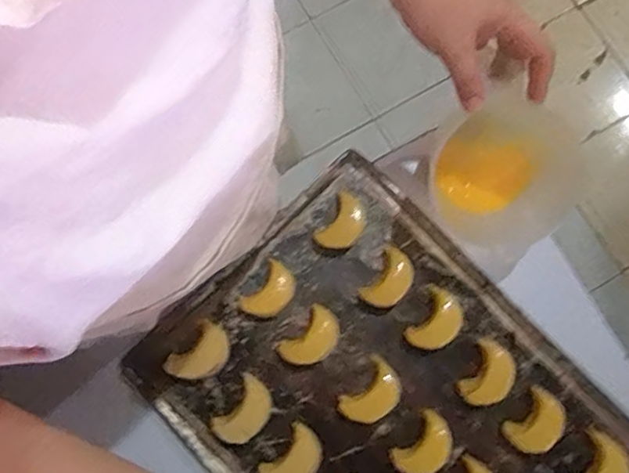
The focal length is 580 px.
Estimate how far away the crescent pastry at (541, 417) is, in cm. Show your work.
Edge pixels: (556, 398), (517, 449)
True size ≈ 6.2 cm
Size in pixels = √((556 - 517)² + (449 - 398)²) = 64 px
Distance from the camera = focal length · true size / size in pixels = 580 · 6.2 / 64 = 56.2 cm
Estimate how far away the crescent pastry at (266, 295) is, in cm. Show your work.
Edge pixels: (284, 265), (246, 313)
True size ≈ 6.0 cm
Size in pixels = √((284 - 246)² + (313 - 265)²) = 61 px
Distance from the camera = focal length · true size / size in pixels = 580 · 6.0 / 61 = 57.0 cm
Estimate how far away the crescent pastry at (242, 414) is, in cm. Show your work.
Edge pixels: (263, 383), (222, 441)
True size ≈ 6.8 cm
Size in pixels = √((263 - 222)² + (441 - 383)²) = 71 px
Distance from the camera = focal length · true size / size in pixels = 580 · 6.8 / 71 = 55.5 cm
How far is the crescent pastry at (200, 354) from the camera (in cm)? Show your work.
Edge pixels: (222, 327), (173, 377)
True size ≈ 6.9 cm
Size in pixels = √((222 - 173)² + (377 - 327)²) = 70 px
Distance from the camera = focal length · true size / size in pixels = 580 · 6.9 / 70 = 57.2 cm
